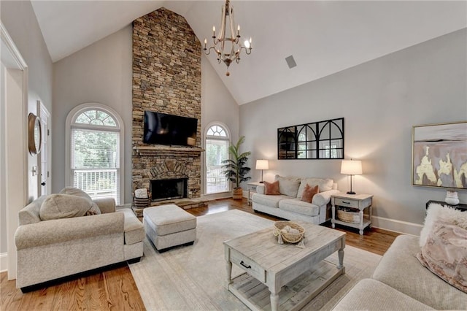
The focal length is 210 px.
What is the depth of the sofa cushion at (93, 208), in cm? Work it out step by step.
Opposite edges: (86, 213), (101, 212)
Actual size ≈ 18.9 cm
Size in the image = √((101 − 86)² + (213 − 212)²) = 15 px
Distance from the camera = focal length × actual size / size in the image = 210 × 18.9 / 15 = 264.6 cm
